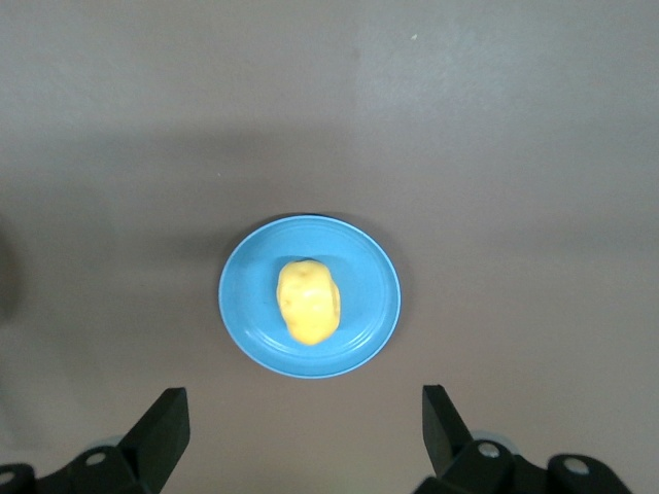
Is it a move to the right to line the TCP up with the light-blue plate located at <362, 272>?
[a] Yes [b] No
[a] Yes
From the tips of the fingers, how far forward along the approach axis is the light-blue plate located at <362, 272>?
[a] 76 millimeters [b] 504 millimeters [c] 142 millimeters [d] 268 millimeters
[d] 268 millimeters
